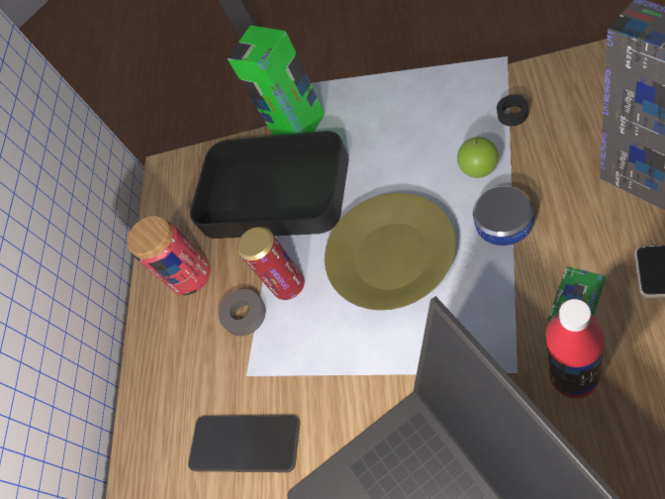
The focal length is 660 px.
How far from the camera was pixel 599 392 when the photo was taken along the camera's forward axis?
0.802m

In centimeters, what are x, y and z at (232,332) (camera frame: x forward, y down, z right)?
(99.2, 12.2, -14.8)

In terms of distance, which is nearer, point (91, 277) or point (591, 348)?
point (591, 348)

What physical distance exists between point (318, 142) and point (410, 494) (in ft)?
1.928

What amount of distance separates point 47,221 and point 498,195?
65.4 cm

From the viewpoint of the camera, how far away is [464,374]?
0.721 metres

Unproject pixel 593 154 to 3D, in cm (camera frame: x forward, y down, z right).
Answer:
(97.0, -14.1, 38.8)

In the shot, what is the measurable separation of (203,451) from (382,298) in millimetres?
324

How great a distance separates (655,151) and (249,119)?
5.265 ft

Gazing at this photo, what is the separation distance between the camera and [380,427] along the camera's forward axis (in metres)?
0.854

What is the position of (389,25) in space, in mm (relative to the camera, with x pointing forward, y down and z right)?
(2256, -764, 194)

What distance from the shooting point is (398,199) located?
1.011m

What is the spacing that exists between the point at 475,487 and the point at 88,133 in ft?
2.738

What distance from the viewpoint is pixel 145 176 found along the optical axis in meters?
1.236

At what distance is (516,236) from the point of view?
3.005 feet

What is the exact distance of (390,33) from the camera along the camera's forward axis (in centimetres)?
223.6

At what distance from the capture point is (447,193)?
1013 mm

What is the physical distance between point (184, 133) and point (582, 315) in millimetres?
1859

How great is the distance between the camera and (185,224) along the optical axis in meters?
1.148
